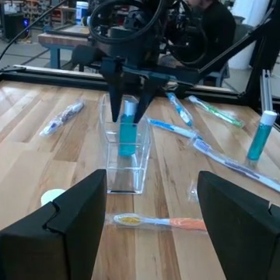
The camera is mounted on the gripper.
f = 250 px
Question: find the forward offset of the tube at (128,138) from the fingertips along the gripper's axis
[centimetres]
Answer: 28.5 cm

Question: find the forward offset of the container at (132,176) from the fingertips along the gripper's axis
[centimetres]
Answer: 24.4 cm

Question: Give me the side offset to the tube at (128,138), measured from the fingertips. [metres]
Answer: 0.017 m to the left

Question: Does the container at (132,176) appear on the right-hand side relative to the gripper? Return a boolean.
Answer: false

